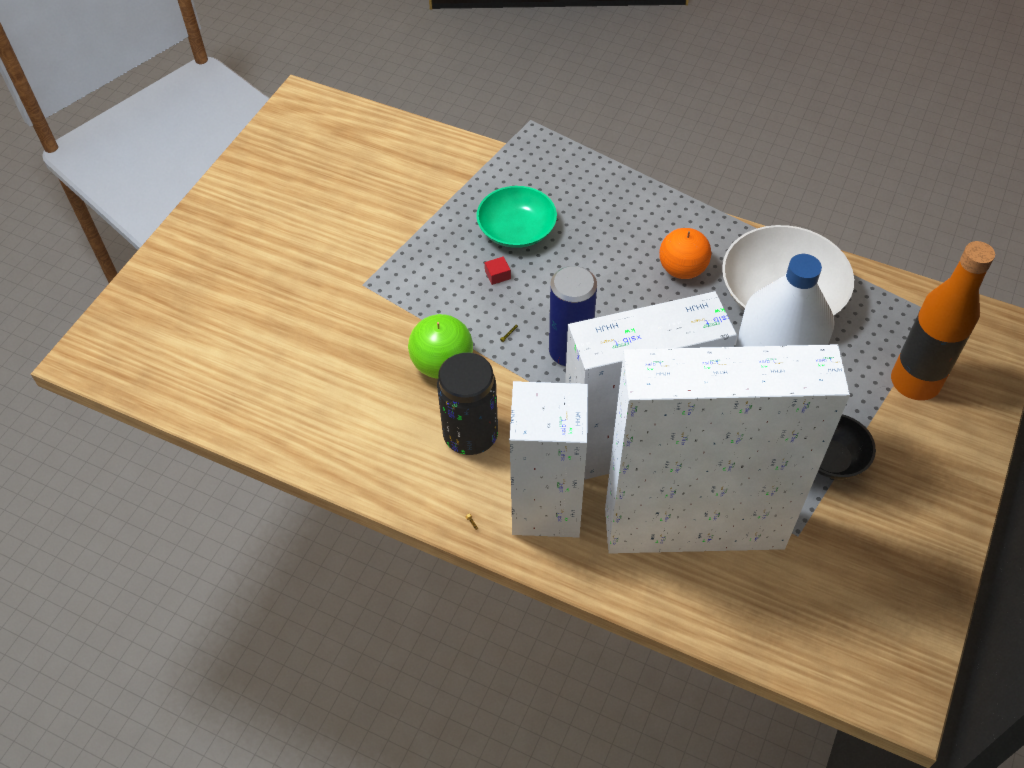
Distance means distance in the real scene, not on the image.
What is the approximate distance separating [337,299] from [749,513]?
23.44 inches

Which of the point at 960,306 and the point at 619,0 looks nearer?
the point at 960,306

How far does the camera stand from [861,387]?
4.383 feet

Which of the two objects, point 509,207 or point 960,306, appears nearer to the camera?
point 960,306

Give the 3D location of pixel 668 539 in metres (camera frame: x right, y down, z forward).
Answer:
(0.167, 0.166, 1.190)

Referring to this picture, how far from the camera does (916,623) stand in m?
1.166

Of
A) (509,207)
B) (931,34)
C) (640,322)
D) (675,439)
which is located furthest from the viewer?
(931,34)

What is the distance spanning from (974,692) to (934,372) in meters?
0.360

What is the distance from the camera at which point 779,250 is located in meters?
1.433

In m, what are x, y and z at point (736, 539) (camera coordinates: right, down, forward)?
(0.240, 0.167, 1.193)

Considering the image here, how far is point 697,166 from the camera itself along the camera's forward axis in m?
2.880

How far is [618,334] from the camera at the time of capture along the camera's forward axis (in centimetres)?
110.9

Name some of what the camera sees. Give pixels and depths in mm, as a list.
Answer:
- block (497, 270): 1423 mm

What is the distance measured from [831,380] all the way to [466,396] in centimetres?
39.2

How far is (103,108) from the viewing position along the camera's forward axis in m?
3.034

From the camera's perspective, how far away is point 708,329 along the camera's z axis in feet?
3.647

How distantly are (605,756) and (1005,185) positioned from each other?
1.792 metres

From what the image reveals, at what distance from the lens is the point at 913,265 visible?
2680mm
